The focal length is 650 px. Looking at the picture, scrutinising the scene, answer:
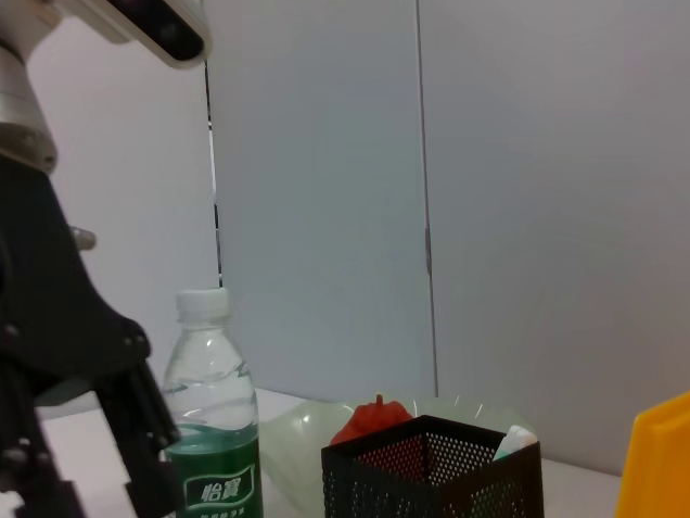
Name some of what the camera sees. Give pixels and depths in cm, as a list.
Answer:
- orange-red fruit (373, 417): 50.7 cm
- pale fruit plate (297, 433): 55.6 cm
- bottle (213, 433): 39.9 cm

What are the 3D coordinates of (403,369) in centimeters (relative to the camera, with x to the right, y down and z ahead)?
(6.4, 12.2, 72.5)

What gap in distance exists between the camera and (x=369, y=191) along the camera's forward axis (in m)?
0.746

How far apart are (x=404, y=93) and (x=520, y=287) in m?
0.242

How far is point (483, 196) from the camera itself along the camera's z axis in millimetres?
631

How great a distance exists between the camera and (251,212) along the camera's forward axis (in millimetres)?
922

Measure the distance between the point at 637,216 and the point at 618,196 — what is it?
22 millimetres

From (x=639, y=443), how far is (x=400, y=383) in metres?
0.457

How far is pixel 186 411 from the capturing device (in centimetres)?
40.1

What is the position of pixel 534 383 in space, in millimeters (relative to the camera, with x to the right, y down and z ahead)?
(174, 115, 603)

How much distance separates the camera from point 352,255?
2.543ft

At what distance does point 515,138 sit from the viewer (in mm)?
600

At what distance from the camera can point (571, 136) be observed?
1.840 feet

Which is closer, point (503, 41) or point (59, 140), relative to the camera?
point (503, 41)

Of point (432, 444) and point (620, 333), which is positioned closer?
point (432, 444)

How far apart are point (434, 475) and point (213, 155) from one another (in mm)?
735

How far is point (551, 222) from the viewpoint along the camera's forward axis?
57.9cm

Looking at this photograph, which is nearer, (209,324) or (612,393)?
(209,324)
